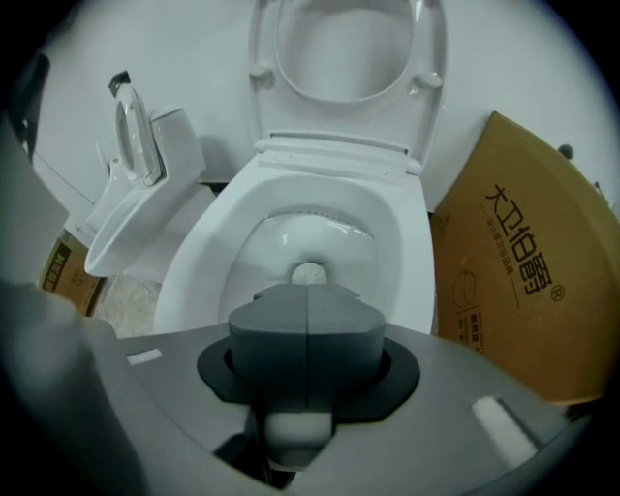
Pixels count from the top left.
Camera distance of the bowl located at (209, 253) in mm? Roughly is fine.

188

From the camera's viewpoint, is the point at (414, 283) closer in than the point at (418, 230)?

yes

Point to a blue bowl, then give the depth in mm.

no blue bowl in view

